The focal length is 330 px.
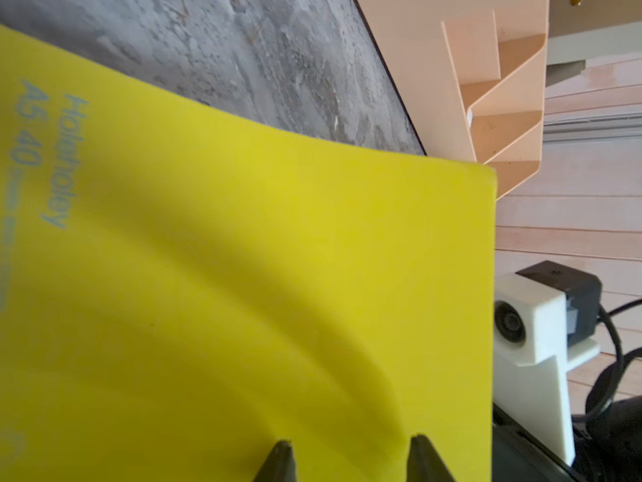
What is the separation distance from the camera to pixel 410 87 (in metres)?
0.233

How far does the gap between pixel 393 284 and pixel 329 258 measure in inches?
0.92

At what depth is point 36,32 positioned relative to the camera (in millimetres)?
87

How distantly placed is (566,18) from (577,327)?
0.772 ft

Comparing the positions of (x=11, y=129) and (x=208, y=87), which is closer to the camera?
(x=11, y=129)

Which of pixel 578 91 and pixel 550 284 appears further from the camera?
pixel 578 91

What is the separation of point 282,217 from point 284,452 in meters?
0.060

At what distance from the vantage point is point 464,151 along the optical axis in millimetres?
275

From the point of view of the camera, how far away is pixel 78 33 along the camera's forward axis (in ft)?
0.308

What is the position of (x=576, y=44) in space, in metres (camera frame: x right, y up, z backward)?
(0.196, 0.140, -0.244)

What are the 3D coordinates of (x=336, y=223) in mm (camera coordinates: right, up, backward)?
(5, 5, -106)

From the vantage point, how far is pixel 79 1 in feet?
0.307

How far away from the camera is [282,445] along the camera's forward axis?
0.286 feet

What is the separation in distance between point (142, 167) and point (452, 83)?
0.645ft

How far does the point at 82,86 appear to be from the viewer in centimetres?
8.3

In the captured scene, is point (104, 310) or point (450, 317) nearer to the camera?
point (104, 310)

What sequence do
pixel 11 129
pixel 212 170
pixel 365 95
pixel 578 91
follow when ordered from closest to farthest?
pixel 11 129
pixel 212 170
pixel 365 95
pixel 578 91

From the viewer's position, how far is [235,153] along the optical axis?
0.100m

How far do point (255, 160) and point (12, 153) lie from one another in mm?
51

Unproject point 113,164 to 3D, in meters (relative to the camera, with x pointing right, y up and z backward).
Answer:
(-0.048, 0.016, -0.085)

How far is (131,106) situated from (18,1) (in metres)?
0.029

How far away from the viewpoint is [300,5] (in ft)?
0.524

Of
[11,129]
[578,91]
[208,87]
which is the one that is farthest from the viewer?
[578,91]
